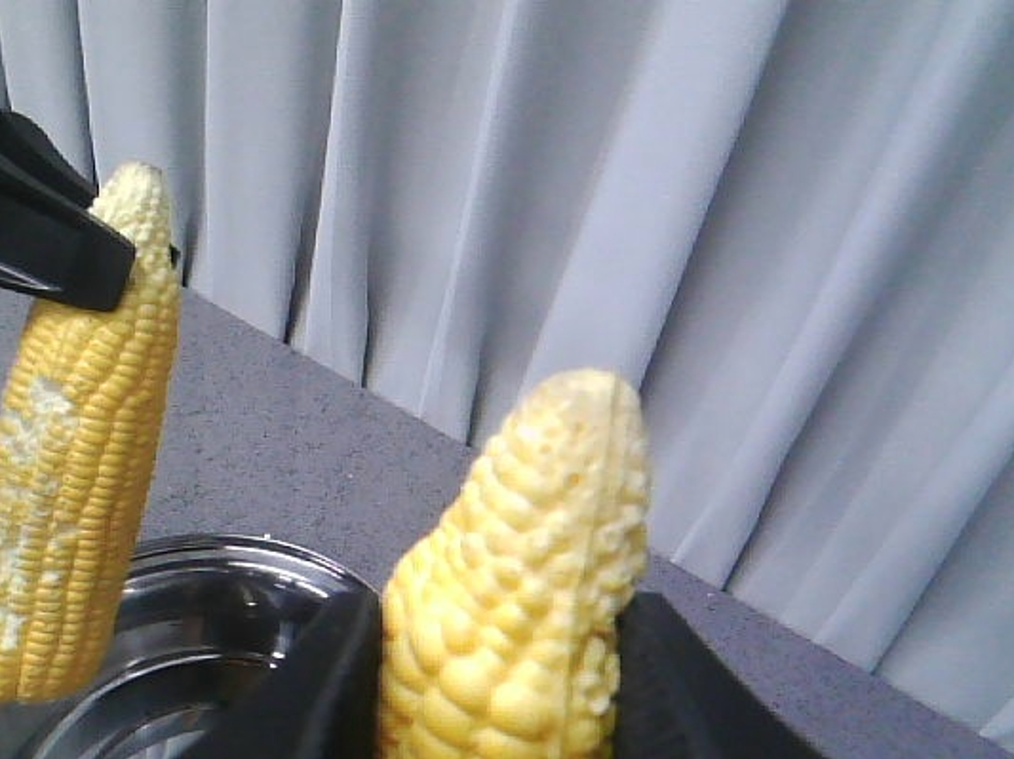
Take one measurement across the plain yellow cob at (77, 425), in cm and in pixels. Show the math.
Physical span: about 17.7 cm
Edge pixels: (8, 701), (142, 166)
Apparent span = sqrt((142 - 8)^2 + (701 - 166)^2) = 552 px
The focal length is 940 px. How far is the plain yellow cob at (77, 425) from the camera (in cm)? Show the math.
Distance = focal length * physical span / apparent span = 940 * 17.7 / 552 = 30.1 cm
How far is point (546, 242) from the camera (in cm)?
71.3
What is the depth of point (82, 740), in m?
0.507
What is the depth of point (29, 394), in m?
0.287
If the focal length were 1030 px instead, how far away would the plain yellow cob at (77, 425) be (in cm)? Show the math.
Distance = focal length * physical span / apparent span = 1030 * 17.7 / 552 = 33.0 cm
